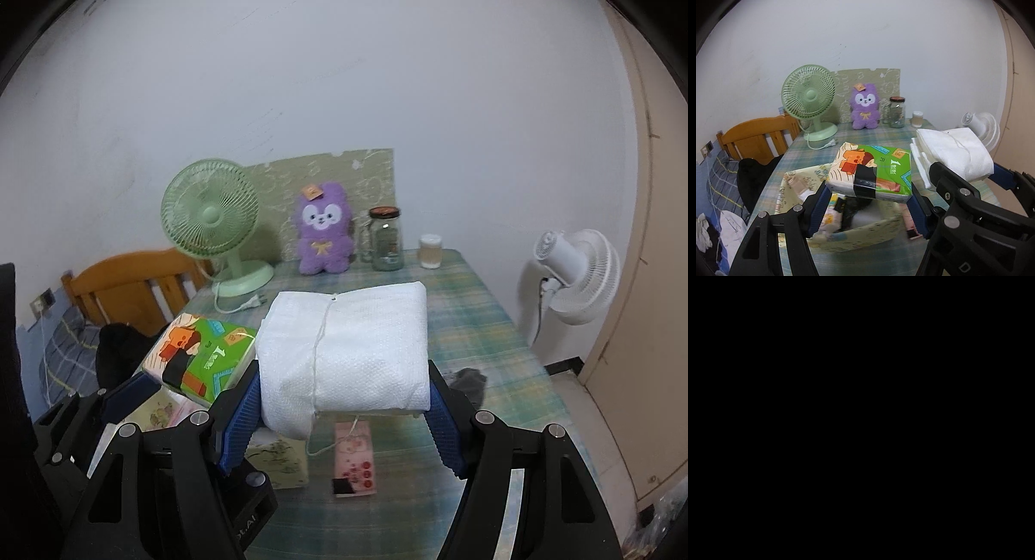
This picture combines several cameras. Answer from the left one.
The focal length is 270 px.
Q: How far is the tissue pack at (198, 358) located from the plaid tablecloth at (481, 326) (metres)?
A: 0.421 metres
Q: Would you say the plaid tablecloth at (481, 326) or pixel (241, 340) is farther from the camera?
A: the plaid tablecloth at (481, 326)
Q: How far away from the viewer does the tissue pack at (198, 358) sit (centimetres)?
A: 13.4 centimetres
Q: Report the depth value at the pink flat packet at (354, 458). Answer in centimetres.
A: 24.1 centimetres
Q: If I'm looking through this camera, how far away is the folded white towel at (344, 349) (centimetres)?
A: 10.4 centimetres
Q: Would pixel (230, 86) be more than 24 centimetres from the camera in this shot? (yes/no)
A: yes
